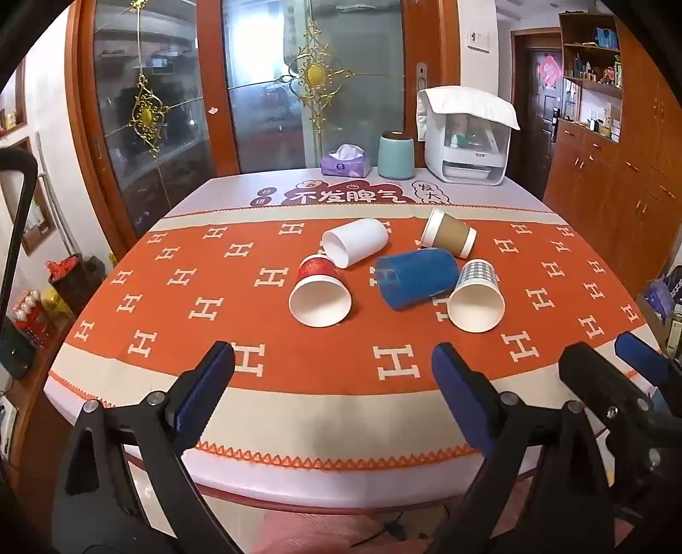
Work out how much farther the purple tissue box near (346, 164) lies from the camera than the orange cloth near (264, 324) does.
Looks like 41.3 cm.

Which is closer to where the photo was taken from, the brown cup near (450, 232) or the spot at pixel (414, 339)?
It looks like the spot at pixel (414, 339) is nearer.

I want to know how far the brown cup near (450, 232) is from the blue cup near (416, 277).
About 13.9 cm apart.

How far into the scene is the mint green jar near (397, 156), counting from the camera?
I'd estimate 69.7 cm.

What's the 3D distance the spot at pixel (334, 115) to the white box machine near (467, 145)?
Estimated: 45.2 cm.

i need the depth for the checked cup near (478, 296)
Maybe 29.1 cm.

Given the blue cup near (416, 277) and the white box machine near (467, 145), return the one farther from the camera.
The white box machine sits farther back.

Looking at this photo, what's the depth of the white cup near (355, 247)?
I'd say 39.1 cm.

